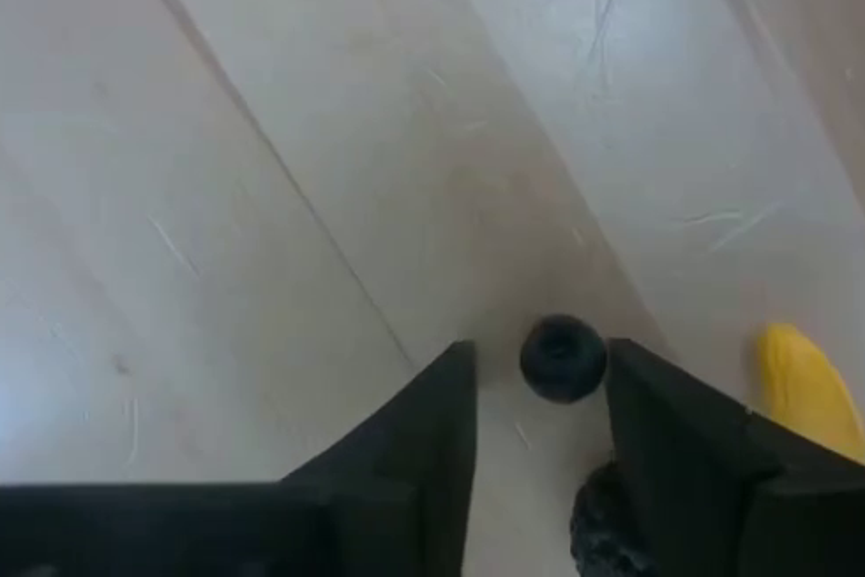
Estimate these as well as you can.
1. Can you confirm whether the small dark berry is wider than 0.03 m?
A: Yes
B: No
B
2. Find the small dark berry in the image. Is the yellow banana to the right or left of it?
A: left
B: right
B
